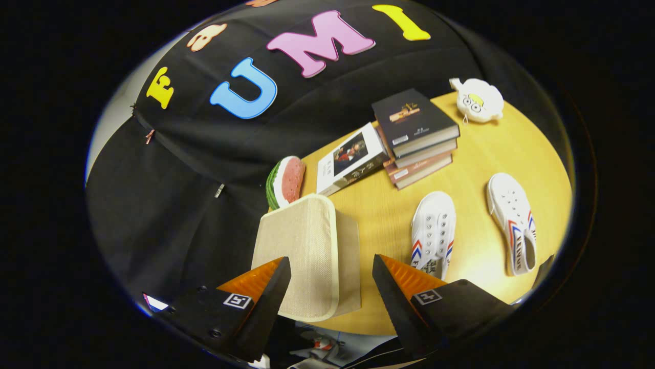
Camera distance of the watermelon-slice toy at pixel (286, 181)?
62.6cm

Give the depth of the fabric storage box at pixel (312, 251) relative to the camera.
26.2cm

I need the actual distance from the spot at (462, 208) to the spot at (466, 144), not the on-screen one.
22.5cm

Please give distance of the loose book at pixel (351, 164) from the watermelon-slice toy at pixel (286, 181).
27.0cm

